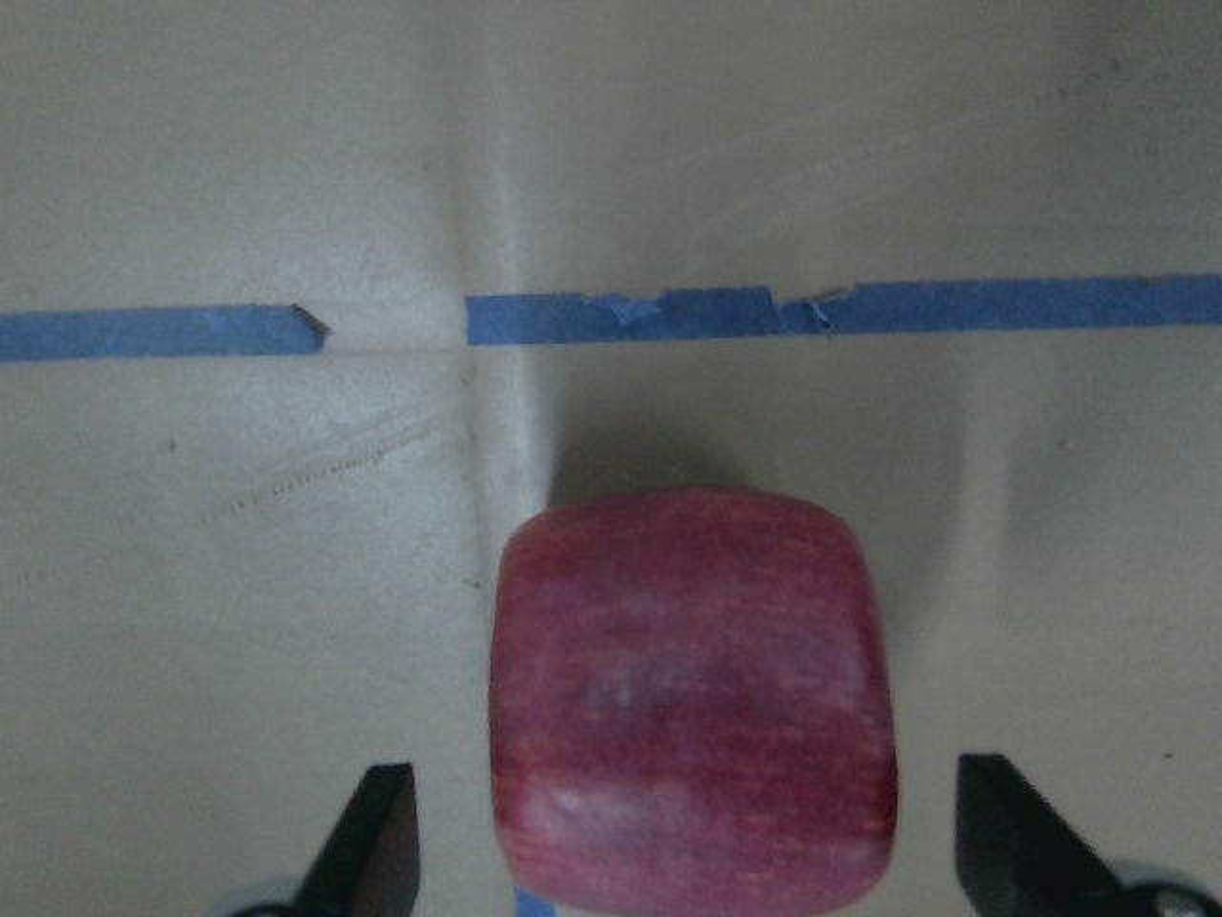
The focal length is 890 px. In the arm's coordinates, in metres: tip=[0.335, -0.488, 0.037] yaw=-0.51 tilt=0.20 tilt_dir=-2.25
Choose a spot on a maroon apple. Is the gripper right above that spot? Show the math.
Maroon apple: at (694, 740)
Where the gripper would land: (680, 778)
Gap right in the picture: about 0.001 m
Gap up in the picture: about 0.025 m
Picture right, in the arm's axes = (cos(yaw), sin(yaw)) = (cos(-0.51), sin(-0.51)) = (0.873, -0.488)
Picture up, in the arm's axes = (-sin(yaw), cos(yaw)) = (0.488, 0.873)
Move = gap right * picture right + gap up * picture up = 0.001 * (0.873, -0.488) + 0.025 * (0.488, 0.873) = (0.013, 0.021) m
Goal = tip + move = (0.335, -0.488) + (0.013, 0.021) = (0.348, -0.467) m
Distance to move = sqrt(0.013^2 + 0.021^2) = 0.025 m
Lined up (within 0.02 m)? 0.025 >= 0.02, so no
